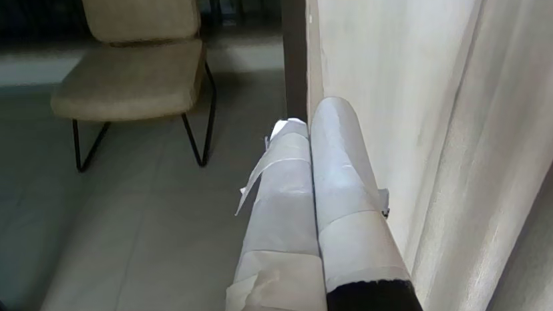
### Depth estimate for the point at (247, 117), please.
228.1 centimetres

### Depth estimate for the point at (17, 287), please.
165.2 centimetres

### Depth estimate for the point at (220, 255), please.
169.2 centimetres

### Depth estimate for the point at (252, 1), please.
234.8 centimetres

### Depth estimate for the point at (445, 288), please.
60.1 centimetres

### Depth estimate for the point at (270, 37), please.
238.3 centimetres

